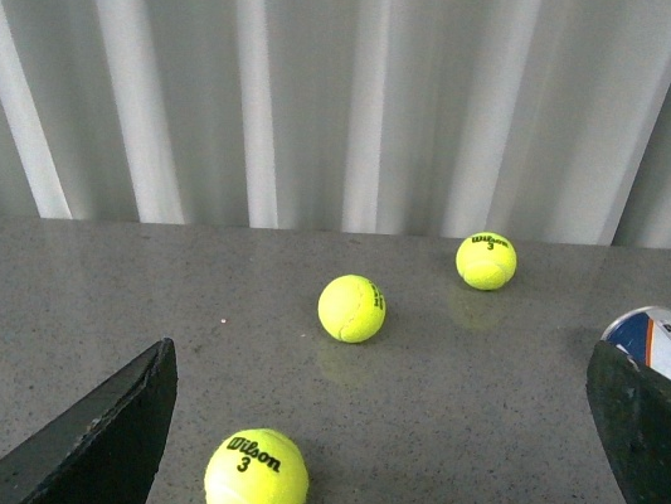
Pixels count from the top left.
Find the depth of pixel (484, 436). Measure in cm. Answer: Somewhere near 41.9 cm.
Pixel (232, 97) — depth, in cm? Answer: About 63.0 cm.
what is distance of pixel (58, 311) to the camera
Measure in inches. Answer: Its depth is about 20.6 in.
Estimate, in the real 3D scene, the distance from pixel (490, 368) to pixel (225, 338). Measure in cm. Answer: 26.3 cm
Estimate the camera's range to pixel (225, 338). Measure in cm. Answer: Close to 50.5 cm.
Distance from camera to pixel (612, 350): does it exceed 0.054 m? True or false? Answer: True
